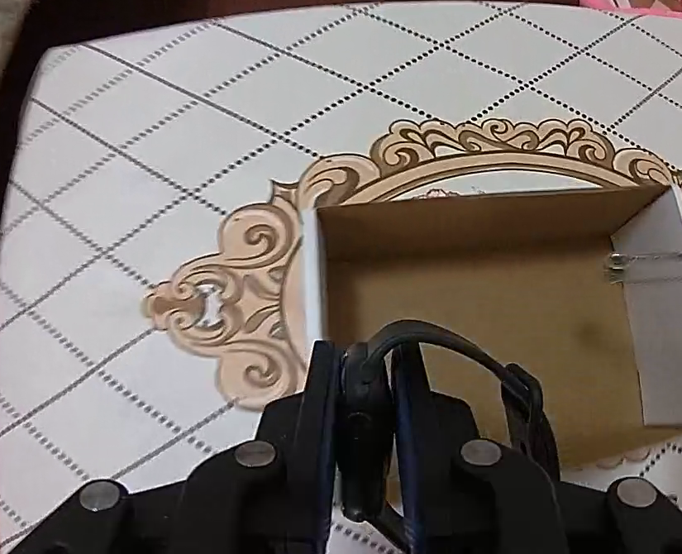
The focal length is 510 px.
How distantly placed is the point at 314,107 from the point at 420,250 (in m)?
0.111

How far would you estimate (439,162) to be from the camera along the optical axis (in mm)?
287

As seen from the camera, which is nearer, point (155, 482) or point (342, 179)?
point (155, 482)

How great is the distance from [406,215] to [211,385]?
0.435ft

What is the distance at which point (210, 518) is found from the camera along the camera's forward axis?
6.7 cm

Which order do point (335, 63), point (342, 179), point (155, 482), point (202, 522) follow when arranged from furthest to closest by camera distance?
point (335, 63) > point (342, 179) > point (155, 482) > point (202, 522)

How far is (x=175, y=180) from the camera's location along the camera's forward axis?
288 mm

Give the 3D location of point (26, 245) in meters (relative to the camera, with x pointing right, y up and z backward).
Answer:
(-0.201, 0.015, -0.278)

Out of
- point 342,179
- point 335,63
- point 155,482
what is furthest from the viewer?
point 335,63

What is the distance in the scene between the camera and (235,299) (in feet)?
0.880

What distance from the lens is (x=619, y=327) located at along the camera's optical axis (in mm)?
256

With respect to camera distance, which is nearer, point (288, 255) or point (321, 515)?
point (321, 515)

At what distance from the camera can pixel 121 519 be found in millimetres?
67

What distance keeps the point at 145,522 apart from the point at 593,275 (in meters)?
0.262

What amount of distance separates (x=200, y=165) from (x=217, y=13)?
76.0 centimetres

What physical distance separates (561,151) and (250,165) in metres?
0.191

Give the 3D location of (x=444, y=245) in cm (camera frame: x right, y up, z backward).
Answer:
(5.5, 1.6, -26.5)

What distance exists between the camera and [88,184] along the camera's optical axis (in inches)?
11.36

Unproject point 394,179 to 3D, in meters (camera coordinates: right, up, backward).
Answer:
(0.031, 0.055, -0.284)

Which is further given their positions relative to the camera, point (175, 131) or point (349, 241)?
point (175, 131)

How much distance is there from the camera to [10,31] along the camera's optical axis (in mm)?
393

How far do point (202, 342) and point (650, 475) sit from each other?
0.855 feet

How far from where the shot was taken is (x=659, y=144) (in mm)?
287
